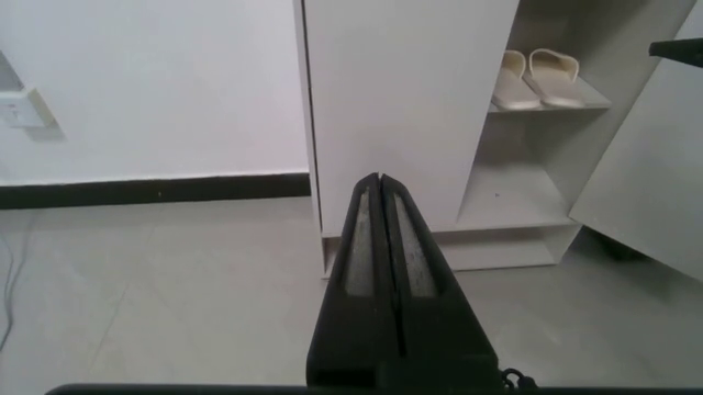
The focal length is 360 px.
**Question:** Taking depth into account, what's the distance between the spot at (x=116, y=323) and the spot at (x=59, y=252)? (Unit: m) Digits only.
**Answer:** 0.224

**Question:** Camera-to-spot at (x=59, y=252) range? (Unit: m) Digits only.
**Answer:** 0.685

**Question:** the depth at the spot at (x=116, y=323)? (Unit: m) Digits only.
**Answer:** 0.590

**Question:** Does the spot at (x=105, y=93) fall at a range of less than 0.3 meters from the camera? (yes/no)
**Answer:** no

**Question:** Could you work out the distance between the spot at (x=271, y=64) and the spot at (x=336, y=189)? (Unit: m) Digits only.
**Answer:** 0.272

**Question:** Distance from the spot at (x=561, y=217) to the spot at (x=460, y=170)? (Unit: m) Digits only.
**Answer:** 0.232

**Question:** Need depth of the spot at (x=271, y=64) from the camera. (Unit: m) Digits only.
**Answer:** 0.608

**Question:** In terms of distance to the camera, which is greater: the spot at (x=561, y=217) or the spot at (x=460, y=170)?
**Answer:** spot at (x=561, y=217)

